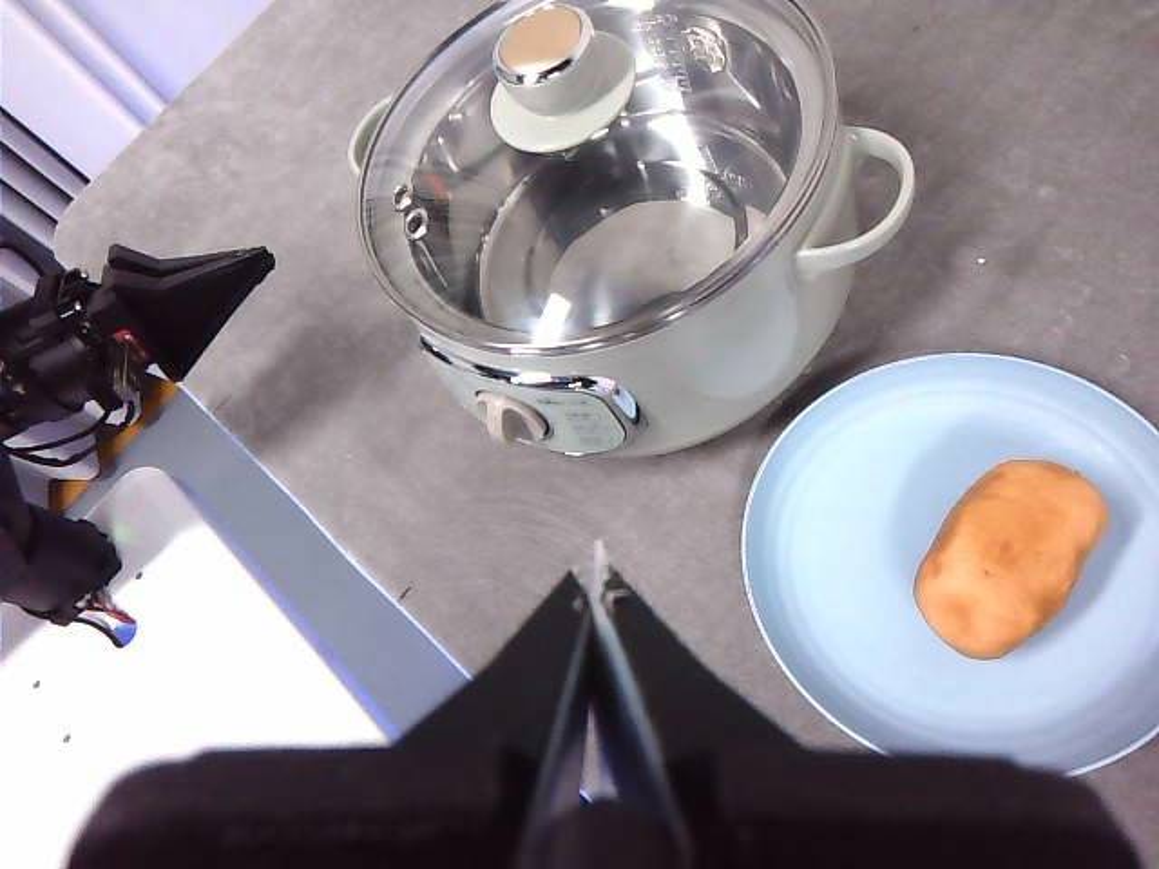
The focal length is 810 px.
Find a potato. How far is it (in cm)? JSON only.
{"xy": [1007, 553], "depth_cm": 33.5}
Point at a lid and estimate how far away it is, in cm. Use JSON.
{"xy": [500, 248], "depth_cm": 49.8}
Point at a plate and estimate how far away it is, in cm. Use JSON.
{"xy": [859, 484], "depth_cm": 41.7}
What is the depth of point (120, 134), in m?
1.360
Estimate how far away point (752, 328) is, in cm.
36.9
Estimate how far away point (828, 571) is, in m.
0.405
